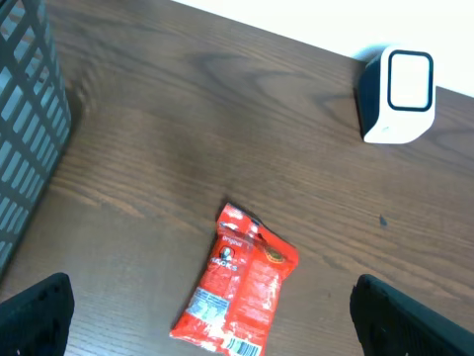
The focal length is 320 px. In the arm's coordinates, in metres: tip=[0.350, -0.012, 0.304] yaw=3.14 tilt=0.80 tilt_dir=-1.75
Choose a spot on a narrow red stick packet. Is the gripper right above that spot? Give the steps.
Narrow red stick packet: at (225, 320)
Spot straight below the gripper: (161, 288)
Gap right in the image: about 0.072 m
Gap up in the image: about -0.034 m
Image right, in the arm's axes = (cos(yaw), sin(yaw)) = (cos(3.14), sin(3.14)) = (-1.000, 0.002)
Image up, in the arm's axes = (-sin(yaw), cos(yaw)) = (-0.002, -1.000)
Move = gap right * image right + gap up * image up = 0.072 * (-1.000, 0.002) + (-0.034) * (-0.002, -1.000) = (-0.072, 0.034) m
Target = tip + move = (0.350, -0.012) + (-0.072, 0.034) = (0.278, 0.022) m
Length of the move = sqrt((-0.072)^2 + 0.034^2) = 0.080 m
Lined up (within 0.02 m)? 0.080 >= 0.02, so no
